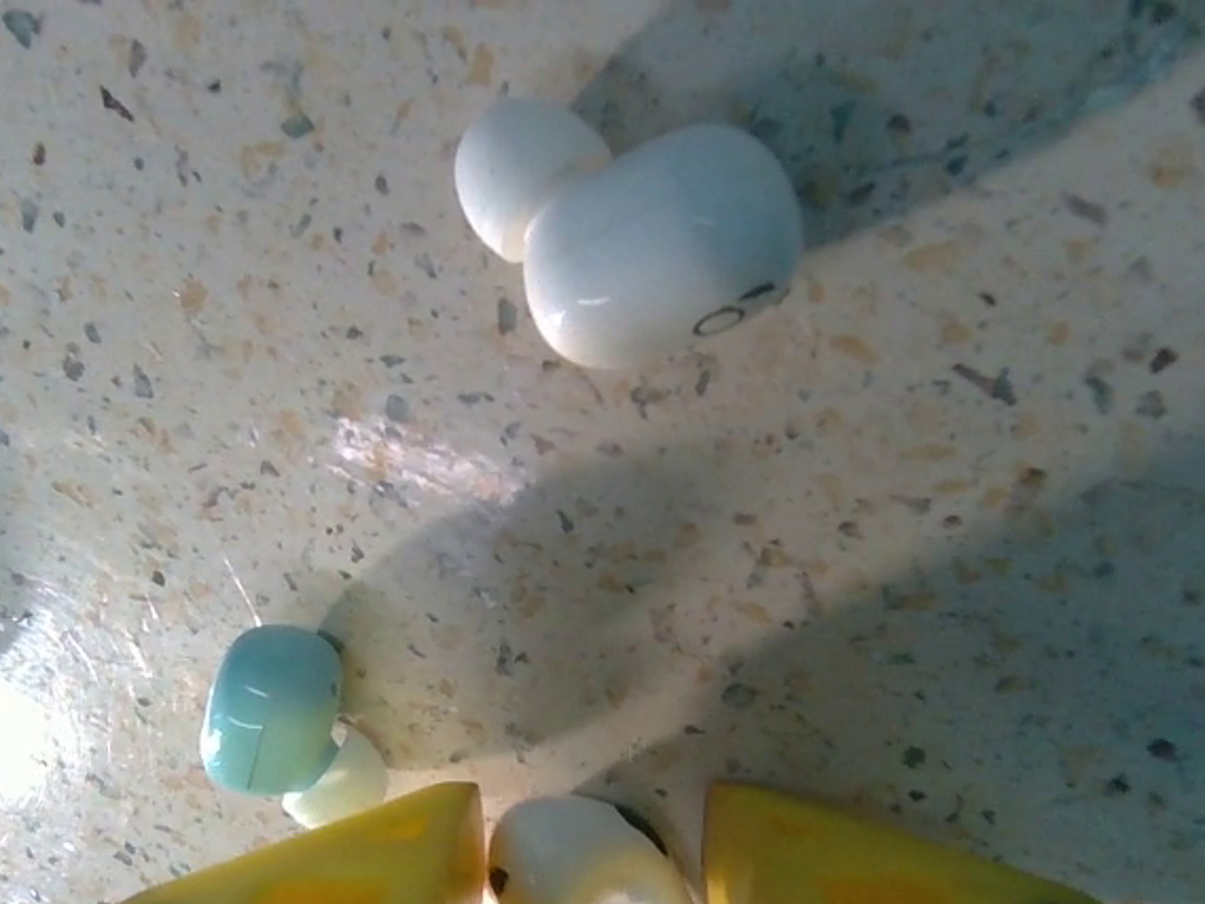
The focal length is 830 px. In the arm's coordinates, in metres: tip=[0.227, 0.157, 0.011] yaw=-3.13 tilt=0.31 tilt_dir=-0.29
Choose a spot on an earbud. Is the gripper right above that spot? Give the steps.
Earbud: at (545, 860)
Where the gripper would land: (593, 824)
Offset right in the picture ≈ -0.003 m
Offset up in the picture ≈ 0.001 m
Picture right, in the arm's axes = (cos(yaw), sin(yaw)) = (cos(-3.13), sin(-3.13)) = (-1.000, -0.012)
Picture up, in the arm's axes = (-sin(yaw), cos(yaw)) = (0.012, -1.000)
Move = offset right · picture right + offset up · picture up = -0.003 · (-1.000, -0.012) + 0.001 · (0.012, -1.000) = (0.003, -0.001) m
New position = tip + move = (0.227, 0.157) + (0.003, -0.001) = (0.230, 0.156) m
Length of the move = √(0.003² + (-0.001)²) = 0.003 m
Lined up (within 0.02 m)? 0.003 < 0.02, so yes
